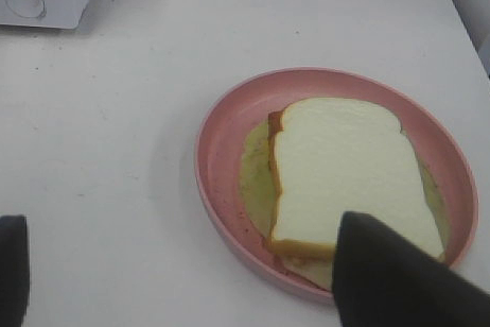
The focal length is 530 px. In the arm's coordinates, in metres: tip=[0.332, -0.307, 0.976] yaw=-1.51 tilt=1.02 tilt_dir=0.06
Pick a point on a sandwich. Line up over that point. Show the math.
Sandwich: at (342, 172)
Spot straight below the gripper: below the picture
Error right in the picture ≈ 0.121 m
Error up in the picture ≈ 0.146 m
Picture right, in the arm's axes = (cos(yaw), sin(yaw)) = (cos(-1.51), sin(-1.51)) = (0.061, -0.998)
Picture up, in the arm's axes = (-sin(yaw), cos(yaw)) = (0.998, 0.061)
Move = error right × picture right + error up × picture up = 0.121 × (0.061, -0.998) + 0.146 × (0.998, 0.061) = (0.153, -0.112) m
Target = tip + move = (0.332, -0.307) + (0.153, -0.112) = (0.485, -0.419) m
Length of the move = √(0.153² + (-0.112)²) = 0.190 m
Lined up before moving (within 0.02 m)? 0.190 ≥ 0.02, so no
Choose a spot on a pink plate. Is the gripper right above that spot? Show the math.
Pink plate: at (214, 130)
Spot straight below the gripper: below the picture
Error right in the picture ≈ 0.037 m
Error up in the picture ≈ 0.208 m
Picture right, in the arm's axes = (cos(yaw), sin(yaw)) = (cos(-1.51), sin(-1.51)) = (0.061, -0.998)
Picture up, in the arm's axes = (-sin(yaw), cos(yaw)) = (0.998, 0.061)
Move = error right × picture right + error up × picture up = 0.037 × (0.061, -0.998) + 0.208 × (0.998, 0.061) = (0.210, -0.024) m
Target = tip + move = (0.332, -0.307) + (0.210, -0.024) = (0.542, -0.331) m
Length of the move = √(0.210² + (-0.024)²) = 0.211 m
Lined up (within 0.02 m)? 0.211 ≥ 0.02, so no
